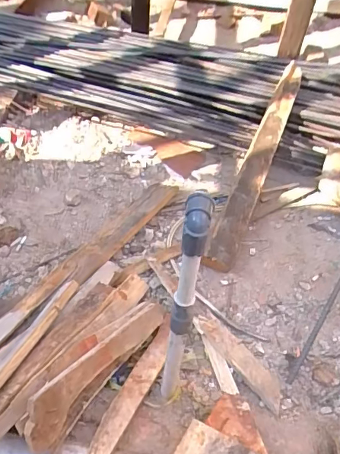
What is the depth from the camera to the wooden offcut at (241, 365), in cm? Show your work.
Edges: (200, 314), (280, 404)
Actual span across the line of sight ≈ 23.7 cm
Span in pixels = √((280 − 200)² + (404 − 314)²) = 120 px
Focal length ≈ 460 px
Depth = focal length × actual span ÷ span in pixels = 460 × 23.7 ÷ 120 = 90.8 cm
